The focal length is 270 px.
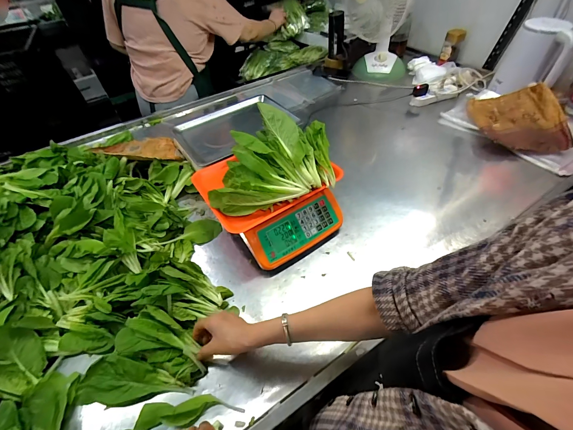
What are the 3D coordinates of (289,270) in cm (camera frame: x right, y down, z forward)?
(0.7, 12.4, 59.9)

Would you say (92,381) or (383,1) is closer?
(92,381)

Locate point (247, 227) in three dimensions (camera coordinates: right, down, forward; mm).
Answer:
(-78, 25, 539)

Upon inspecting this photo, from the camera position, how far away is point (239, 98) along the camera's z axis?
45.07 inches

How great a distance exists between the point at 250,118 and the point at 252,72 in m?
0.691

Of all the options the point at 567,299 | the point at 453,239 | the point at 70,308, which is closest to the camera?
the point at 567,299

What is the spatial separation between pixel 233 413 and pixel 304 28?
1.603 m

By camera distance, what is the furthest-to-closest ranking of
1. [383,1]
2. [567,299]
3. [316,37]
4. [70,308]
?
1. [316,37]
2. [383,1]
3. [70,308]
4. [567,299]

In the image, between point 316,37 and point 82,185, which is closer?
point 82,185

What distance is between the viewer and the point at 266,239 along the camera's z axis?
582mm

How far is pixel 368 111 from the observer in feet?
3.452

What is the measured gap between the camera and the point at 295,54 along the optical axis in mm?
1385

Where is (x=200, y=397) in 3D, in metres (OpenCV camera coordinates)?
(-0.140, 0.299, 0.442)

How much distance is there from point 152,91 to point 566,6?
1450 millimetres

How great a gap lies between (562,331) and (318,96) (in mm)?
1082

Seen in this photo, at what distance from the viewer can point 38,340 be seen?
1.589 ft

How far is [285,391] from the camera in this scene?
449 millimetres

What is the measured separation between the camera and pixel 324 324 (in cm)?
39.7

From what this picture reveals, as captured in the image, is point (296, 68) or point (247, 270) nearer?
point (247, 270)

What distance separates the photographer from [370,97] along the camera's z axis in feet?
3.904

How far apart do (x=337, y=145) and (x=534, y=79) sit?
2.183 ft

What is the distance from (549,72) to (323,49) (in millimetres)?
884

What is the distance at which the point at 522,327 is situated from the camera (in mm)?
174
